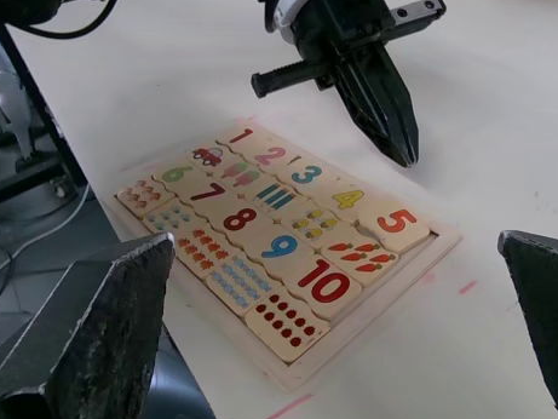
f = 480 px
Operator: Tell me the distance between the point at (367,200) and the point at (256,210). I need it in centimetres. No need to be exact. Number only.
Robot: 7
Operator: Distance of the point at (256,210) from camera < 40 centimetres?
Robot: yes
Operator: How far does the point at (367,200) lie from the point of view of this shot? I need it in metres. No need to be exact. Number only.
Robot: 0.29
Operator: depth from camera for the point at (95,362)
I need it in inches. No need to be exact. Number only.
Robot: 3
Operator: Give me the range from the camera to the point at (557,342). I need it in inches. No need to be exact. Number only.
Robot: 3
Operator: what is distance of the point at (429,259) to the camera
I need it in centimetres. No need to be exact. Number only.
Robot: 25
